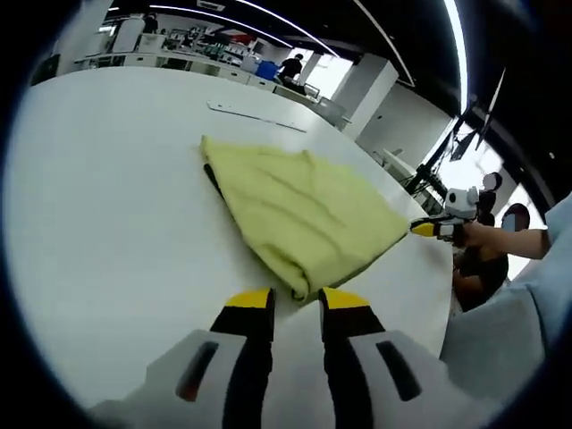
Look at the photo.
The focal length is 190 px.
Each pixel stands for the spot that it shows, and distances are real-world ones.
How far is it from the spot at pixel (x=296, y=211) over to the spot at pixel (x=325, y=104)? No need to be exact.
Answer: About 300 cm.
Distance between the folded yellow garment @ (x=300, y=214) and the spot at pixel (x=359, y=358) please
No need to be exact.
Answer: About 15 cm.
From where this photo was taken, how far away is the spot at pixel (x=296, y=211)? No need to be exact.
Answer: About 19 cm.
The folded yellow garment @ (x=300, y=214) closer than 40 cm to the lens?
Answer: Yes.
Find the real distance, not the image one, between the spot at pixel (x=329, y=159) and the spot at pixel (x=300, y=112). No need to be exact.
Answer: About 50 cm.
Depth to the spot at pixel (x=329, y=159), please. No need to be exact.
Answer: About 42 cm.
